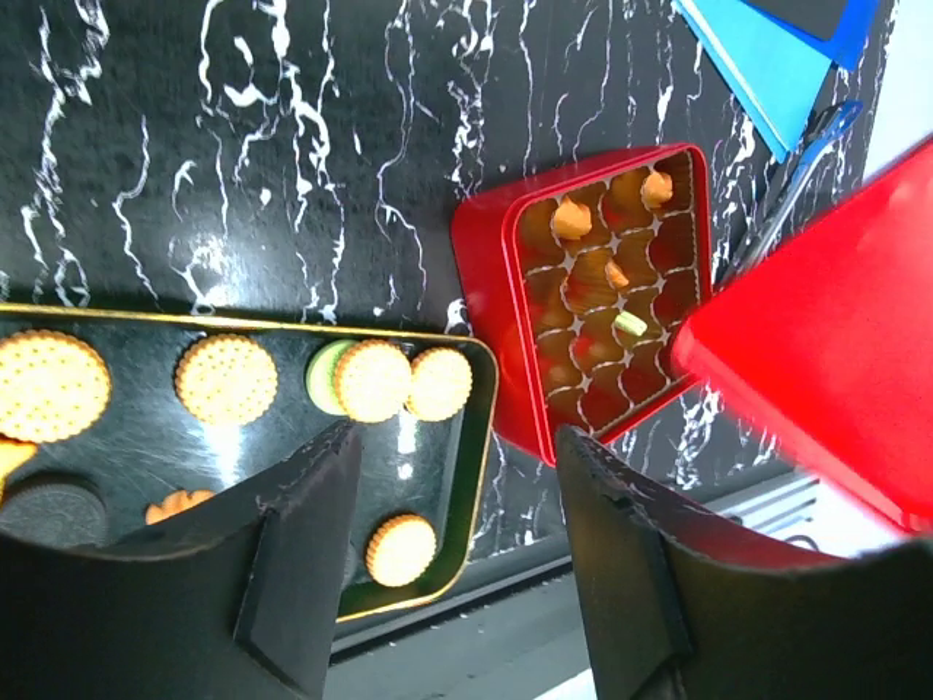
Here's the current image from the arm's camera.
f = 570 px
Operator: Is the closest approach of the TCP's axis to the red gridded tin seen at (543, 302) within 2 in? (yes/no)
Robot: no
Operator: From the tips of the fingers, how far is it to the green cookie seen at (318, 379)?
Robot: 18 cm
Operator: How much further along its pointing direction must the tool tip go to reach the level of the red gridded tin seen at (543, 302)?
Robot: 18 cm
